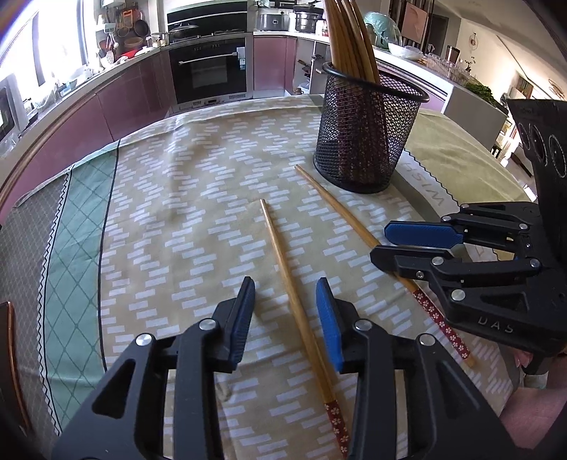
From the viewpoint of this shot, is the tablecloth seen at (160, 212) under 0.26 m away? yes
For the log: distance between the tablecloth seen at (160, 212) and the point at (195, 168)? Use a full sentence. Between the tablecloth seen at (160, 212) and the point at (195, 168), the distance is 0.060 m.
The point at (195, 168) is further than the point at (458, 240) by how much? Use a full sentence. Relative to the point at (458, 240), the point at (195, 168) is further back by 0.081 m.
Please determine how far apart the point at (136, 175) and the point at (196, 160) are. Use a full sentence. The distance from the point at (136, 175) to the point at (196, 160) is 0.069 m.
Is the point at (254, 97) further back in the scene than the point at (196, 160)? yes
Tell me the distance from the viewpoint to the point at (136, 175). Use a full sentence. Looking through the camera, the point at (136, 175) is about 0.183 m away.
Need depth of the point at (225, 90) from the camera. Use a full sentence. The camera is separated from the point at (225, 90) by 1.884 m.
Give me the range from the camera to the point at (413, 354). Use a full sentence. The estimated depth of the point at (413, 354) from the camera is 0.061 m.
